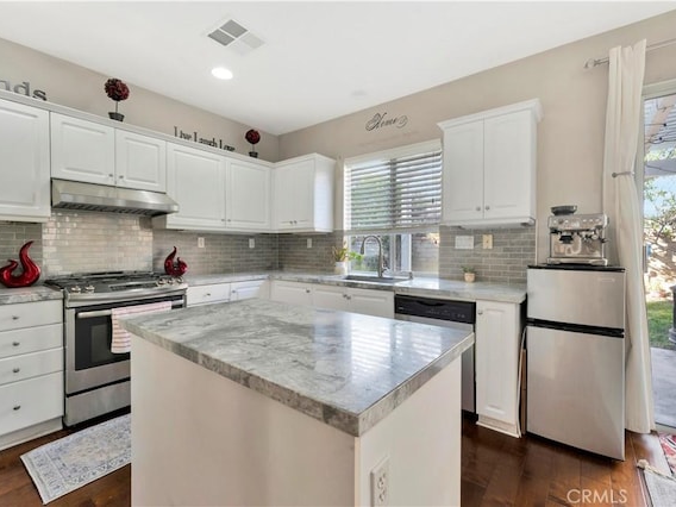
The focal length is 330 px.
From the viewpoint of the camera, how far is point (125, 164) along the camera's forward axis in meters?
2.87

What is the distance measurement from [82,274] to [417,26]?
327cm

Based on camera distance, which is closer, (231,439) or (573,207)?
(231,439)

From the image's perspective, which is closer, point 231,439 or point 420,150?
point 231,439

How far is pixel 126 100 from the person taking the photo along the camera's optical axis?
3.17m

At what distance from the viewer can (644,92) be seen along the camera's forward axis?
2102mm

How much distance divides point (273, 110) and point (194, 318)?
2.93 meters

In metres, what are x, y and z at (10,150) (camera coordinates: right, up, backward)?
(-2.19, 0.69, -2.33)

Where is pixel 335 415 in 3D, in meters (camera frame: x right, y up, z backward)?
(0.00, -0.32, -0.66)

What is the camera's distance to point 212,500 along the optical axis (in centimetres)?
104

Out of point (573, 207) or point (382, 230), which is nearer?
point (573, 207)

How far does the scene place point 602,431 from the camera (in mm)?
1830

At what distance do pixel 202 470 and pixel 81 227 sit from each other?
267cm

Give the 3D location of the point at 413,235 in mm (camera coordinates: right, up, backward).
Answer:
(782, 189, -3330)

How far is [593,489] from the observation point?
1.62 metres

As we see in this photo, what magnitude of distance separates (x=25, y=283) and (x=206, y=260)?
4.99 ft

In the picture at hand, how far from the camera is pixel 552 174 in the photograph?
2444mm

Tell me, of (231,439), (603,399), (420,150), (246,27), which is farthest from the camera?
(420,150)

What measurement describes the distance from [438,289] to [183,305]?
7.11ft

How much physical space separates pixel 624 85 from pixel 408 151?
167cm

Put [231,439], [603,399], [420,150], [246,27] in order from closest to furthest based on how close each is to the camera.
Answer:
[231,439] → [603,399] → [246,27] → [420,150]

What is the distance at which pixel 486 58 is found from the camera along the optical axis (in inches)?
103

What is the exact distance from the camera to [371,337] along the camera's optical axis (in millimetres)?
1137
